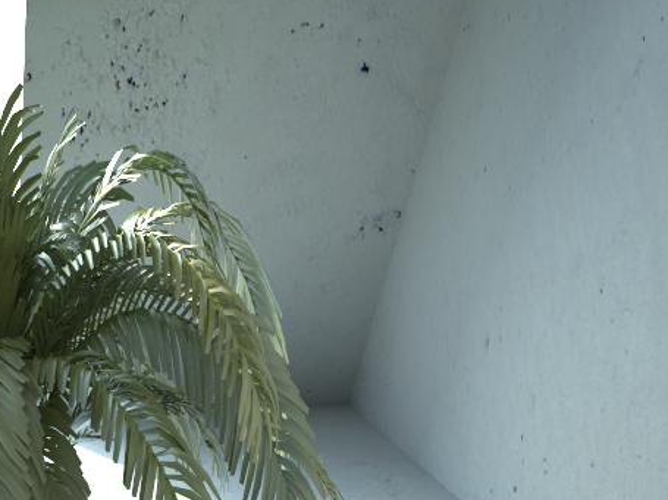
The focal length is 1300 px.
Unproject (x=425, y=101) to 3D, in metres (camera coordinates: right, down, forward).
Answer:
(0.21, -0.34, 3.00)

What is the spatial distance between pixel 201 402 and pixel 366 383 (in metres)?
1.80

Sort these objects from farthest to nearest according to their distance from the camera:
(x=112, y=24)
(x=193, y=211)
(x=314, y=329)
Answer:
(x=314, y=329)
(x=112, y=24)
(x=193, y=211)

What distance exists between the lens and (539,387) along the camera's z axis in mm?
2485

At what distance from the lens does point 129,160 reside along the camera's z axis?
6.56ft

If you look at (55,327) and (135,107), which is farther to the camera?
(135,107)

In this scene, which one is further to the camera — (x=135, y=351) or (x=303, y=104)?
(x=303, y=104)

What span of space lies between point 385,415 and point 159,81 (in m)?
1.12

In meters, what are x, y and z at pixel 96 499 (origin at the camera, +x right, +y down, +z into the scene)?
(-0.51, 0.54, 2.82)

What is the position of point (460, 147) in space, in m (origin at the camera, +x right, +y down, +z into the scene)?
(0.28, -0.23, 2.87)

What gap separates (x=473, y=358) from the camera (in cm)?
281

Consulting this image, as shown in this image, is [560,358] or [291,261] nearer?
[560,358]

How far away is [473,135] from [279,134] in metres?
0.46

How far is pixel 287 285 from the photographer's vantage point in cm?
334

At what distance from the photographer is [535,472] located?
98.7 inches

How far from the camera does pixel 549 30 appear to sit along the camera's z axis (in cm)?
242

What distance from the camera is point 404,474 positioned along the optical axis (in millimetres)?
3070

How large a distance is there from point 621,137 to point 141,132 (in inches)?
46.0

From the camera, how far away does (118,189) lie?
6.78ft

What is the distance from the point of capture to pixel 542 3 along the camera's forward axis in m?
2.45

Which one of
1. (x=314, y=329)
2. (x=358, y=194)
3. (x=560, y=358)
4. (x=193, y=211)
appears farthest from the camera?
(x=314, y=329)

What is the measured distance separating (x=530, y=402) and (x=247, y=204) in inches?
36.3

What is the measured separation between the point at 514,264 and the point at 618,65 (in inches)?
21.8
